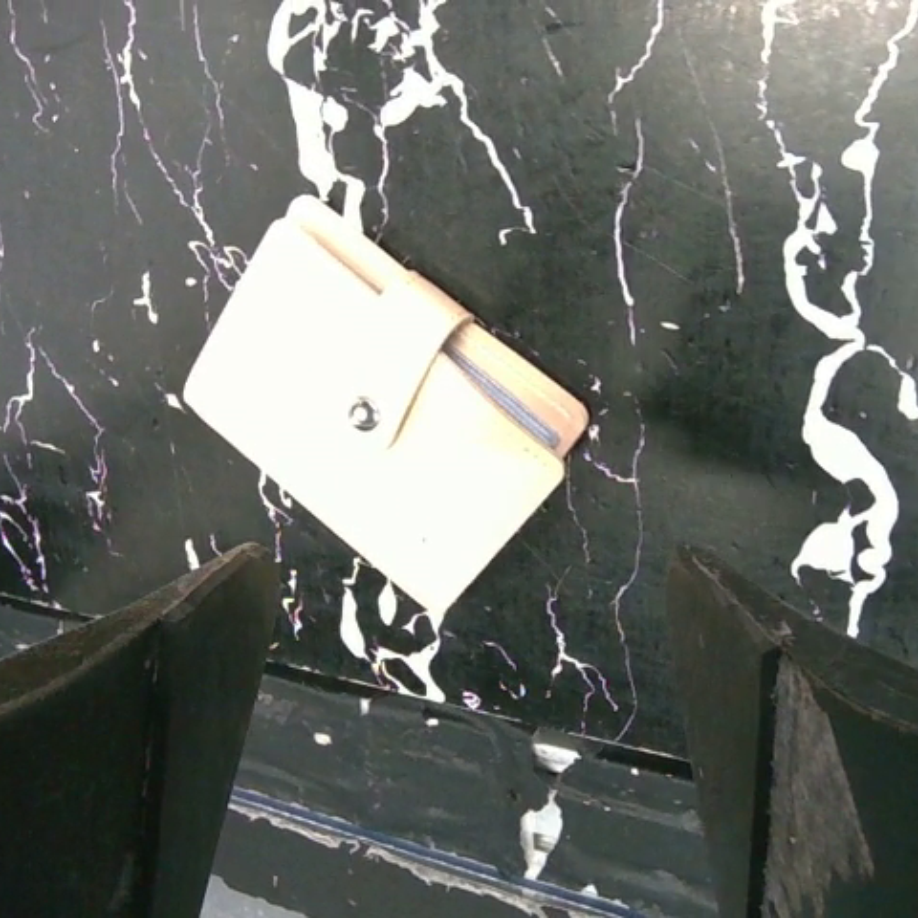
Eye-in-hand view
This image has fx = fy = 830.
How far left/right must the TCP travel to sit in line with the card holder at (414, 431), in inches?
0.7 to the left
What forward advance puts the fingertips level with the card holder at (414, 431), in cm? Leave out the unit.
7.0
